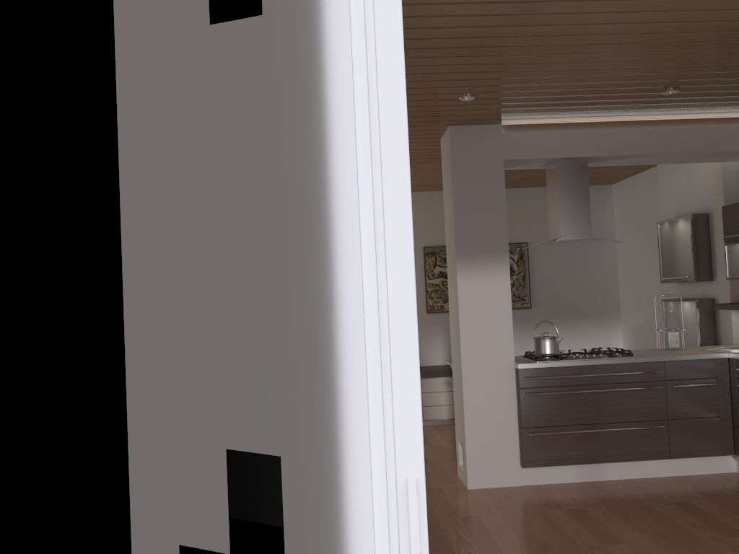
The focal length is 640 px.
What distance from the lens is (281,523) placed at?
124cm

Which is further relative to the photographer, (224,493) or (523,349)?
(523,349)

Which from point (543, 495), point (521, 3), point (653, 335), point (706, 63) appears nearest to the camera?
point (521, 3)

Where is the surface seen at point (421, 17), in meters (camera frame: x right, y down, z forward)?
(0.24, -1.18, 2.92)

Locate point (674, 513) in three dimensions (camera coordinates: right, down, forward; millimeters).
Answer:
(1906, 1482, 4000)

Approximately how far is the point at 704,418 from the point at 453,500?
1.99 meters

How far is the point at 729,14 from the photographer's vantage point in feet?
9.96

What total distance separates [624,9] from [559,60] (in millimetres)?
627

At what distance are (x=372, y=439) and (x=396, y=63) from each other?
30.0 inches

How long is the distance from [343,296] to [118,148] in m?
0.53

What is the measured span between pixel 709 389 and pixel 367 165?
4418mm

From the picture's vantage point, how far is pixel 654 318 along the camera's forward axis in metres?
6.99

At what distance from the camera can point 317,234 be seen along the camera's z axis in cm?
126

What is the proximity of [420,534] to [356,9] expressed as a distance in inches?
41.9

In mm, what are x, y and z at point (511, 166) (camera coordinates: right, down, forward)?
(1124, -878, 5073)

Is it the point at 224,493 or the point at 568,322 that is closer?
the point at 224,493

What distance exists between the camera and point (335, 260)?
1.26m

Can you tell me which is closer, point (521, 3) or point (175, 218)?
point (175, 218)

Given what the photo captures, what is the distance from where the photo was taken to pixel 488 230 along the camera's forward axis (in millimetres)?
4781

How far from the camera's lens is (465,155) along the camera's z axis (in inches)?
189

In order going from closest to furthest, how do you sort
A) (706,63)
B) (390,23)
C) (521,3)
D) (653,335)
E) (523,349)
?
(390,23)
(521,3)
(706,63)
(653,335)
(523,349)

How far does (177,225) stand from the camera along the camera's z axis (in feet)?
4.11

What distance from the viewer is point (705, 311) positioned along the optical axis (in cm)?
559
